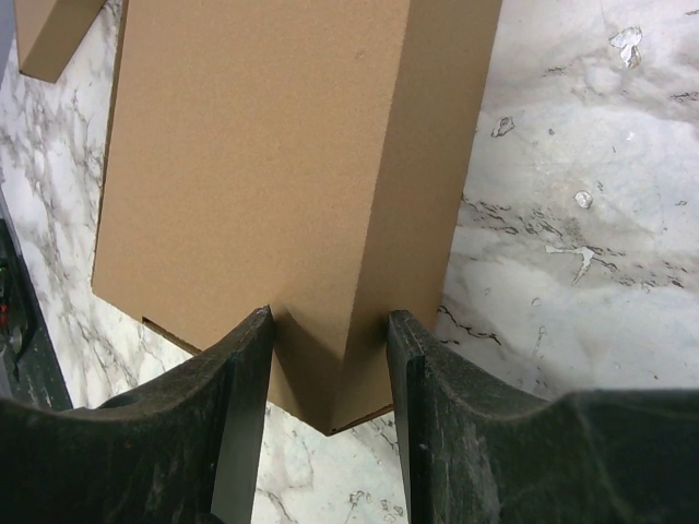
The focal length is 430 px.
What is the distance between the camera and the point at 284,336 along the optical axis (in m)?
0.147

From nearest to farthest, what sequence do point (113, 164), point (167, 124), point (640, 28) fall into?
point (640, 28) < point (167, 124) < point (113, 164)

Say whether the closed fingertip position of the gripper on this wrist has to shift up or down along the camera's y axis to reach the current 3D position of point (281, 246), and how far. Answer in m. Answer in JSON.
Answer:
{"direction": "up", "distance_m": 0.024}

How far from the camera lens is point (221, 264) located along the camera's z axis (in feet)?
0.554

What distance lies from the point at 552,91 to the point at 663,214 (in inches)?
2.27

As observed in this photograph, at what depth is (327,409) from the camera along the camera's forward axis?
0.135 metres

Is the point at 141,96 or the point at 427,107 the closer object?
the point at 427,107

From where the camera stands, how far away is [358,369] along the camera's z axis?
139 millimetres

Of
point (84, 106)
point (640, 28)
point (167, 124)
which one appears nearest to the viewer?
point (640, 28)

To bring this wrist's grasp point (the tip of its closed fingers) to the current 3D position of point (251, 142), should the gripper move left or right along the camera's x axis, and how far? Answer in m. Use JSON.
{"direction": "left", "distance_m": 0.030}

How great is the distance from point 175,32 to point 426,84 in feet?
0.421

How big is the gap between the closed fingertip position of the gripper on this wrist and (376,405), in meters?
0.036

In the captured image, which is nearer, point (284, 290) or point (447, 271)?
point (284, 290)

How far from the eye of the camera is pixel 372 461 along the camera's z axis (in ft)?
0.650

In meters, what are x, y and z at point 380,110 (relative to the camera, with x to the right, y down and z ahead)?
(0.009, -0.045, 0.126)

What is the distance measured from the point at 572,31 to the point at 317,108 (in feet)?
0.316

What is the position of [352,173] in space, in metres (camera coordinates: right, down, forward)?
(0.000, -0.028, 0.131)

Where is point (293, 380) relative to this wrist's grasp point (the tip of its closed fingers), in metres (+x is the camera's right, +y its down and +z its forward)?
(-0.013, 0.021, -0.006)

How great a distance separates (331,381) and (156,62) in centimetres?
17.3

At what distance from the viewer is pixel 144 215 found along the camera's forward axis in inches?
8.12

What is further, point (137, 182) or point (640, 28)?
point (137, 182)

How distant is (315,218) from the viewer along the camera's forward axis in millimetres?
140

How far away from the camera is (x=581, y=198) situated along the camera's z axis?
149 millimetres

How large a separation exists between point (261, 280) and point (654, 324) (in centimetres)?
13.1

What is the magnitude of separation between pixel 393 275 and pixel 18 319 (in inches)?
21.10

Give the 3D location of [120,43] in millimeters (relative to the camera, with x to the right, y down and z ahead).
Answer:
(-125, -119, 230)

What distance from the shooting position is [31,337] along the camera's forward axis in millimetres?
483
